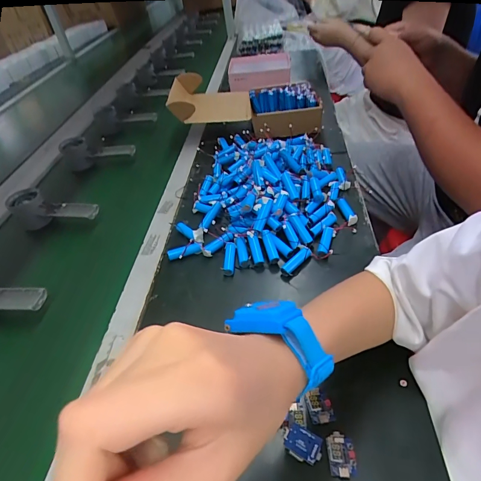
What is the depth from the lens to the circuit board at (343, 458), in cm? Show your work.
Edge pixels: (338, 431), (345, 479)
True span parallel to the image plane ≈ 4.1 cm
Apparent span = √((345 − 338)² + (479 − 431)²) = 49 px
Focal length ≈ 350 px
Distance = focal length × true span ÷ apparent span = 350 × 4.1 ÷ 49 = 29.3 cm
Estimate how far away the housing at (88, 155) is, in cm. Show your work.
Edge pixels: (66, 164), (134, 145)
True span parallel to the image plane ≈ 15.0 cm
Apparent span = √((134 − 66)² + (164 − 145)²) = 71 px
Distance = focal length × true span ÷ apparent span = 350 × 15.0 ÷ 71 = 73.9 cm
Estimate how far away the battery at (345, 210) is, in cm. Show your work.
Edge pixels: (339, 197), (354, 224)
True span parallel to the image plane ≈ 4.8 cm
Apparent span = √((354 − 339)² + (224 − 197)²) = 31 px
Distance = focal length × true span ÷ apparent span = 350 × 4.8 ÷ 31 = 54.2 cm
